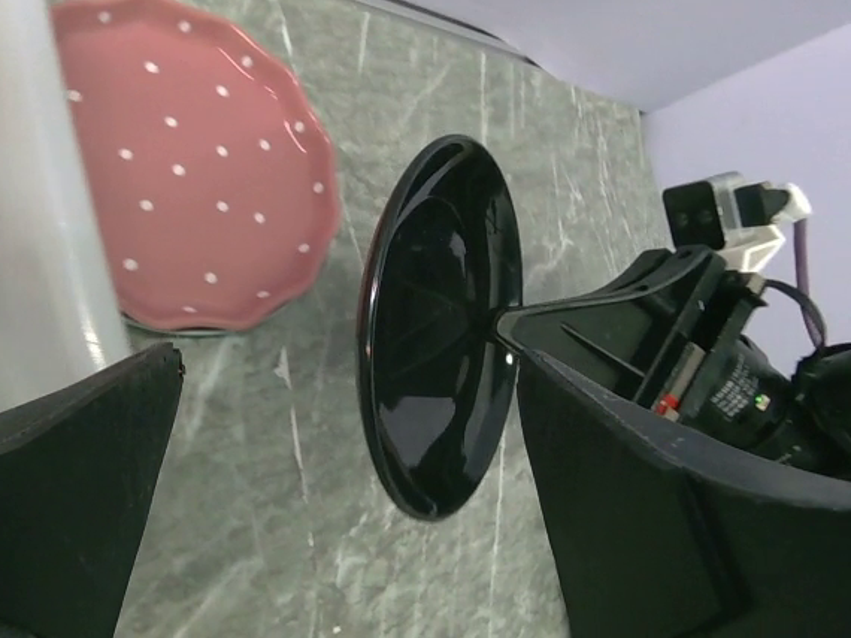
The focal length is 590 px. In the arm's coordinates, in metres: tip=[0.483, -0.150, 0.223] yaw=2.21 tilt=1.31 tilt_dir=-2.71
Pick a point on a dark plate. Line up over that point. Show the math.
Dark plate: pixel (441, 324)
Going straight down, the gripper lands at: (118, 429)
Offset right in the image ≈ 0.093 m
Offset up in the image ≈ 0.041 m
Image right, in the arm's axes = (cos(yaw), sin(yaw)) = (cos(2.21), sin(2.21)) = (-0.597, 0.803)
Image up, in the arm's axes = (-sin(yaw), cos(yaw)) = (-0.803, -0.597)
Move = offset right × image right + offset up × image up = 0.093 × (-0.597, 0.803) + 0.041 × (-0.803, -0.597) = (-0.088, 0.050) m
New position = tip + move = (0.483, -0.150) + (-0.088, 0.050) = (0.395, -0.100) m
Length of the move = √((-0.088)² + 0.050²) = 0.101 m
Lined up to begin with (within 0.02 m)? 0.101 ≥ 0.02, so no
